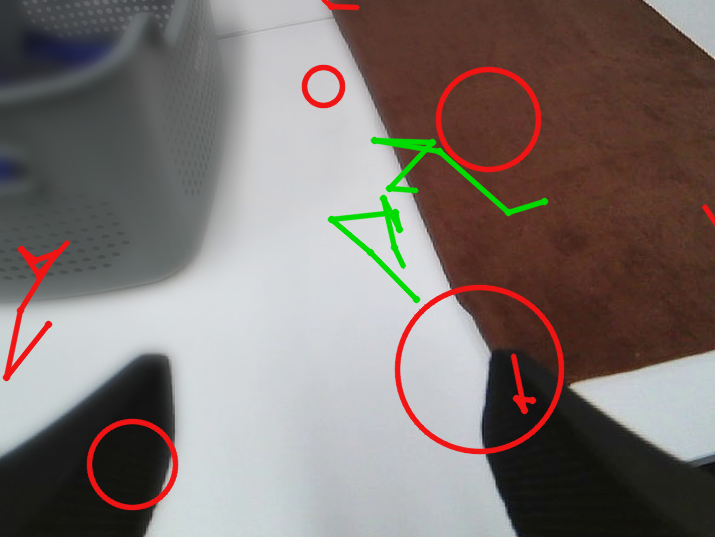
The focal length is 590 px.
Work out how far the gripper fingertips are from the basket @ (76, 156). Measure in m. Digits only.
0.287

